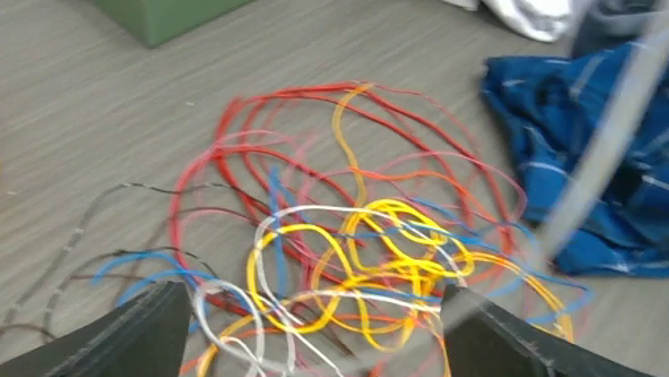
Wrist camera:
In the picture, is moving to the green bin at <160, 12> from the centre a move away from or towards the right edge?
Away from.

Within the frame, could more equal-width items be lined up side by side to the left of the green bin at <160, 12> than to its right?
No.

